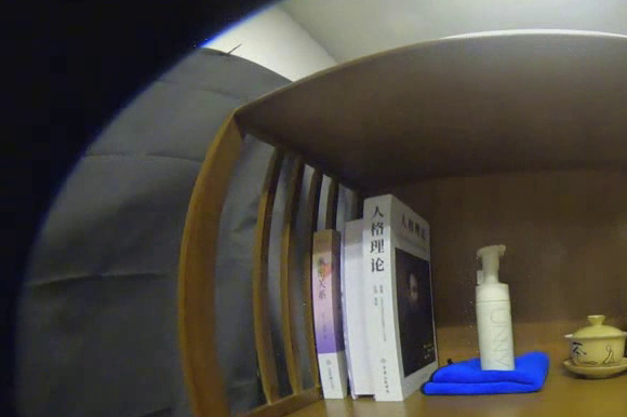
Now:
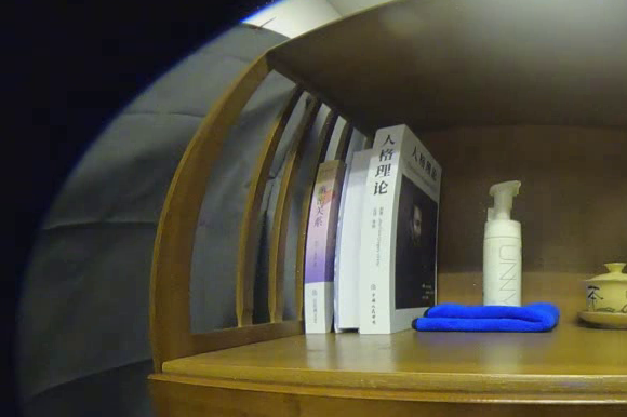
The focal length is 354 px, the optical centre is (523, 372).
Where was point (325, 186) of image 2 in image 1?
[323, 258]
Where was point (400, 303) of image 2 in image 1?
[407, 370]
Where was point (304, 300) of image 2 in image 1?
[319, 369]
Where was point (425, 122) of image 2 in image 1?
[408, 175]
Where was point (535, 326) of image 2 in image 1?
[528, 388]
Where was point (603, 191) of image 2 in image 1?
[582, 237]
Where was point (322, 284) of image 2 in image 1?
[335, 355]
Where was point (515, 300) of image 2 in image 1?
[508, 360]
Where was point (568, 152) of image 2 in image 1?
[546, 199]
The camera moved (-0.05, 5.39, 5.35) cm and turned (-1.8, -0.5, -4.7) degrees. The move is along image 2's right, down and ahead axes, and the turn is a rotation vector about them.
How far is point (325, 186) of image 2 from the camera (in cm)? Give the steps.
Same point in image 1: (323, 258)
Lens distortion: too large to triangulate
Depth ≈ 29.9 cm
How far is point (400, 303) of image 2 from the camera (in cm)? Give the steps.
Same point in image 1: (407, 370)
Lens distortion: too large to triangulate
Depth ≈ 35.4 cm
